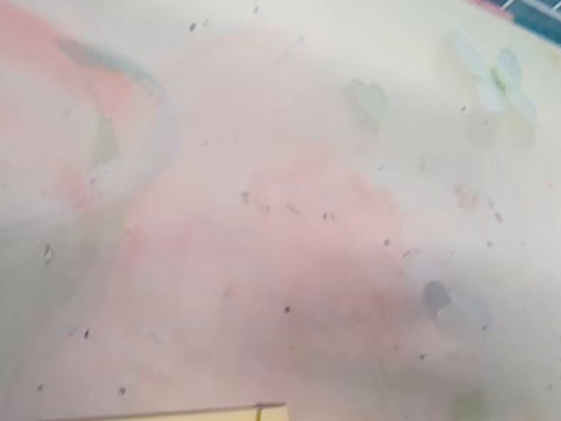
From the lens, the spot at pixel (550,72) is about 61.5 cm away.
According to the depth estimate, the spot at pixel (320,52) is 41.4 cm from the camera.
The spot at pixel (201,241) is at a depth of 29.5 cm.
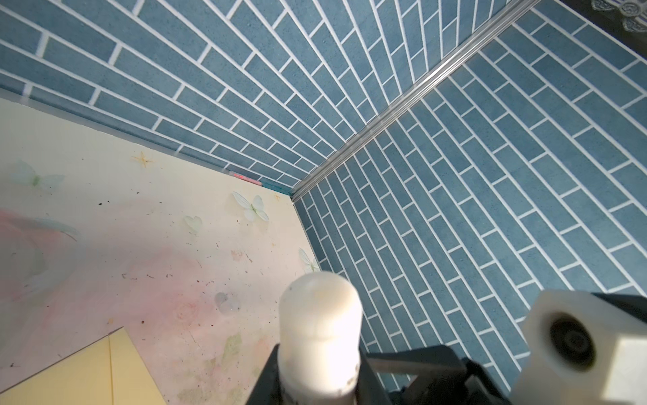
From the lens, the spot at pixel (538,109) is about 53.0 cm away.
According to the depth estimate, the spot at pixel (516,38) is 56.6 cm from the camera.
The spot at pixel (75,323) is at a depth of 24.6 cm.
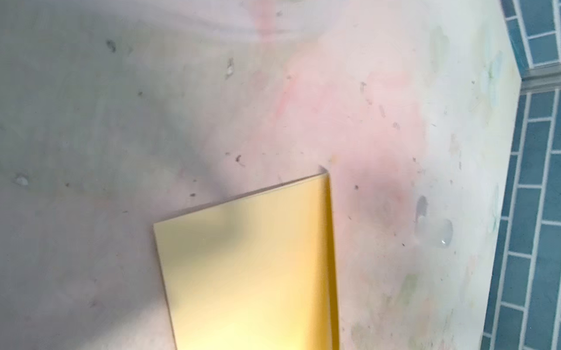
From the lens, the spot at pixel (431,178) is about 30.7 cm away.
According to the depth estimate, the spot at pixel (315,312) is 17.8 cm from the camera.
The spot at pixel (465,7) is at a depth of 34.5 cm.
